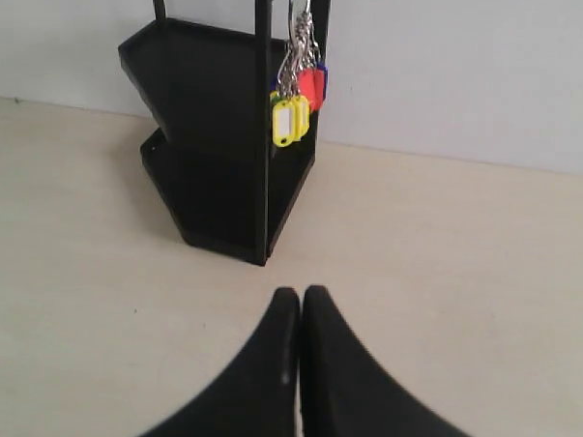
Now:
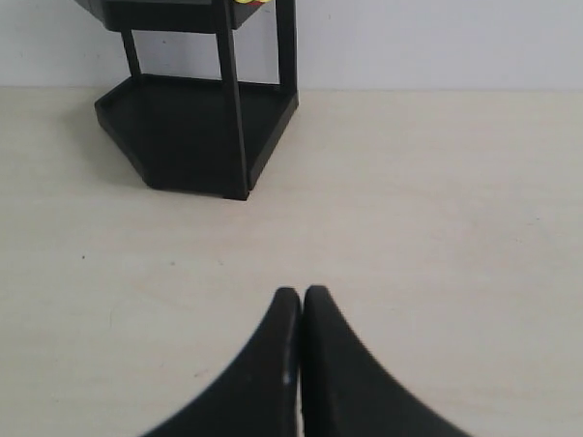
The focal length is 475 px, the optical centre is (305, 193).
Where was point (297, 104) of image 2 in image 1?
[313, 162]
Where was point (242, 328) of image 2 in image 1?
hidden
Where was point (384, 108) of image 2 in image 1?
[389, 172]
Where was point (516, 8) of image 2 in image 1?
[517, 101]
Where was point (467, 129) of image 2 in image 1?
[457, 205]
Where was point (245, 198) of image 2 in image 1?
[263, 264]
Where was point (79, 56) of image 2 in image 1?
[126, 91]
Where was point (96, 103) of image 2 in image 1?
[141, 148]
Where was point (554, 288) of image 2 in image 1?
[494, 384]
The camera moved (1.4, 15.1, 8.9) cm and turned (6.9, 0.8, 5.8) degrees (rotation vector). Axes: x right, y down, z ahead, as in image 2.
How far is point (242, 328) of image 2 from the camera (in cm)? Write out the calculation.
Same point in image 1: hidden, so can't triangulate
Depth ~ 33.3 cm
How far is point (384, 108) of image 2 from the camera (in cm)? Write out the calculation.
Same point in image 1: (389, 172)
Lens distortion: small
With the camera's turn undone = (389, 172) rotated by (-6.9, -0.8, -5.8) degrees = (383, 221)
Parallax in y = 221 - 108 = 113 px
Pixels from centre = 221 - 193 = 28 px
Depth = (focal length * move down - pixels from centre * move ahead) / parallax = (475 * 15.1 - 28 * 8.9) / 113 = (7172.5 - 249.2) / 113 = 6923.3 / 113 = 61.3 cm
